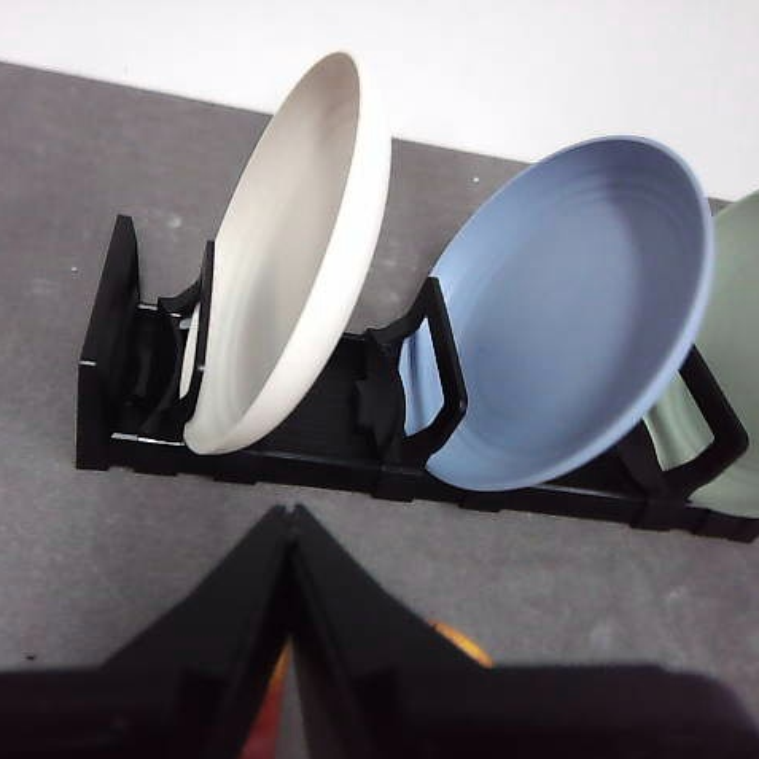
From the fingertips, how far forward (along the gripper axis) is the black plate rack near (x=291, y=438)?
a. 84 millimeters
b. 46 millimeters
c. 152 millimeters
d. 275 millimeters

d

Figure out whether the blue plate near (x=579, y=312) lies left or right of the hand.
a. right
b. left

a

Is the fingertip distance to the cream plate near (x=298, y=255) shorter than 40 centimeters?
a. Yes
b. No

a

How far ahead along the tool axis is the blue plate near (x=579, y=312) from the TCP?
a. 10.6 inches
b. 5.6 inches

a

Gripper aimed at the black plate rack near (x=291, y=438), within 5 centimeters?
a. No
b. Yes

a

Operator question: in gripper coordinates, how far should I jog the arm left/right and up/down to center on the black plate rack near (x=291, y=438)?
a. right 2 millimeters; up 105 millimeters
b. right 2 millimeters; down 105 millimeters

b

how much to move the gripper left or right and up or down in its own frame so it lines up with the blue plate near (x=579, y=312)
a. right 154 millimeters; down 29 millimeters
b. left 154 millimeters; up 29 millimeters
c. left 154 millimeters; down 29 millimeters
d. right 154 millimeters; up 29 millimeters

a

